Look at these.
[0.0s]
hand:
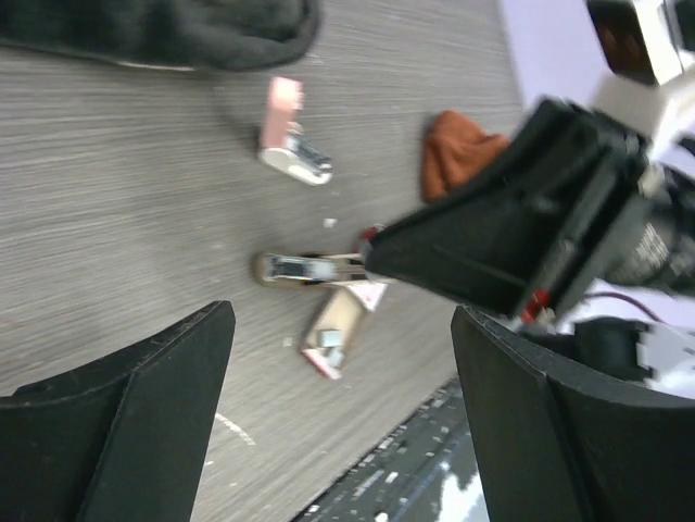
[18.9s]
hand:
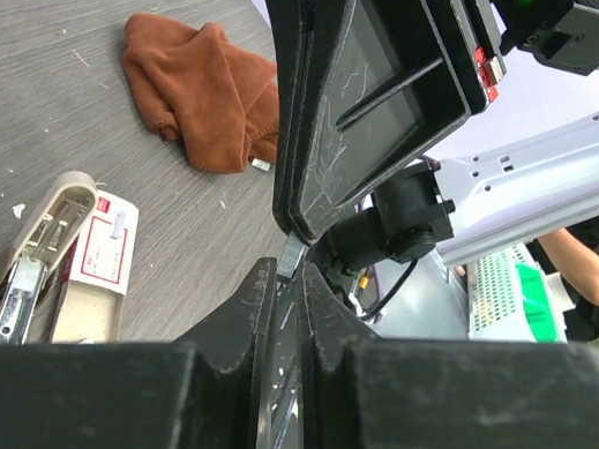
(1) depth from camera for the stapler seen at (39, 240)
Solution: Roughly 0.240 m from the viewpoint.
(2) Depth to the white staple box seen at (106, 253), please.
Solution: 0.295 m, roughly.
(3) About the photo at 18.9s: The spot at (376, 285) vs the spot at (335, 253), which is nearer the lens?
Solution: Closer: the spot at (335, 253)
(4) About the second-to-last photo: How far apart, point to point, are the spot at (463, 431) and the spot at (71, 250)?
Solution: Somewhere around 0.397 m.
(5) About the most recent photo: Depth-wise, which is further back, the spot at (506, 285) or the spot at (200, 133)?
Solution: Probably the spot at (506, 285).
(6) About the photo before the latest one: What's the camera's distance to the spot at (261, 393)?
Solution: Roughly 0.291 m.
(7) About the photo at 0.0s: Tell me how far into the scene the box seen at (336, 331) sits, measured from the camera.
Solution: The depth is 0.338 m.
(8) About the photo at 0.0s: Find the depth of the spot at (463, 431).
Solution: Close to 0.450 m.
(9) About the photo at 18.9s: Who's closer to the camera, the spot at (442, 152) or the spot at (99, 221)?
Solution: The spot at (99, 221) is closest.
